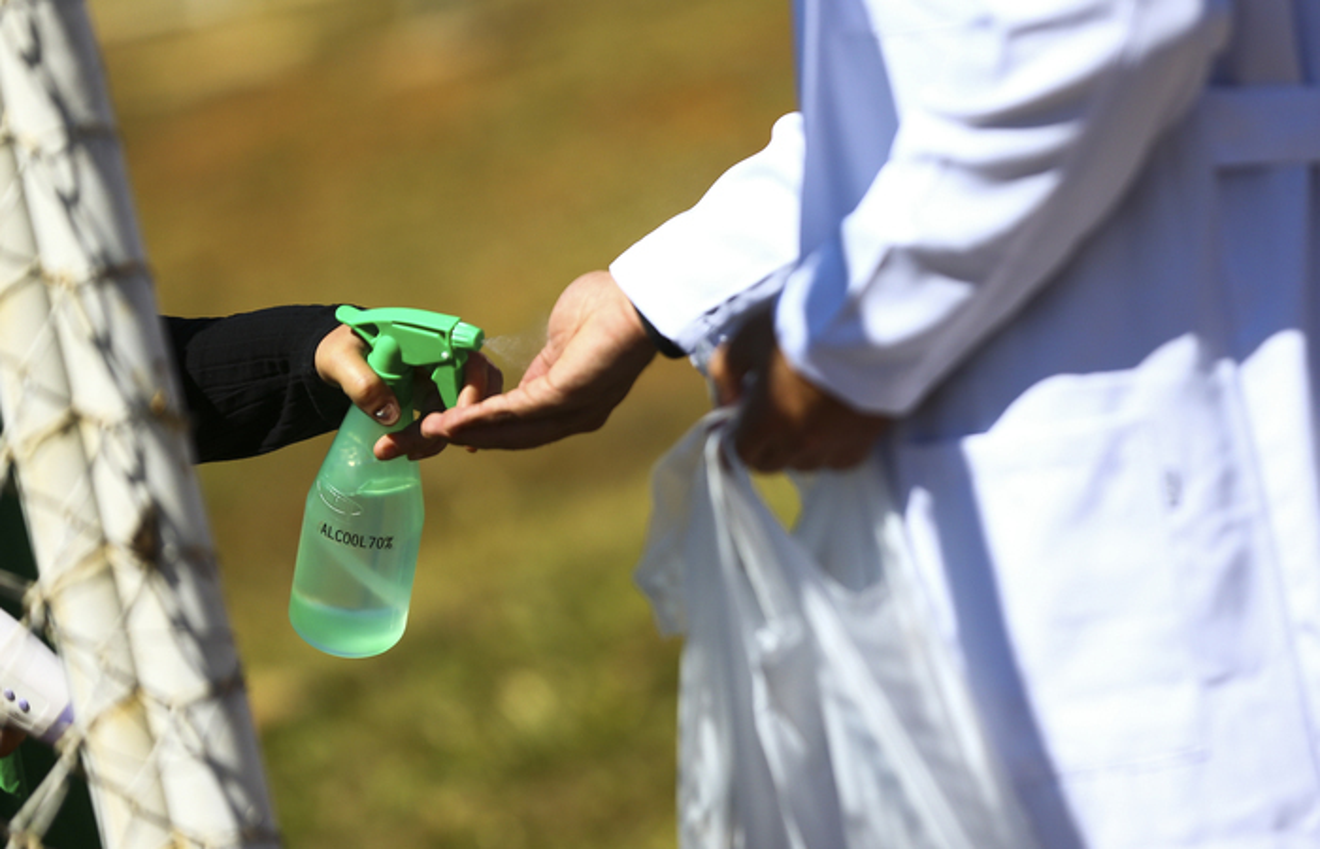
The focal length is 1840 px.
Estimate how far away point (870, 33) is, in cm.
113.3
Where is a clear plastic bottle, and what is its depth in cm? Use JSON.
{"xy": [372, 491], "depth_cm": 135.0}
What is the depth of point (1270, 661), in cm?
111.9
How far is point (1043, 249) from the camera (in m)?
1.078
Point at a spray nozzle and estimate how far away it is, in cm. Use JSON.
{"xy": [415, 346], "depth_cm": 130.6}
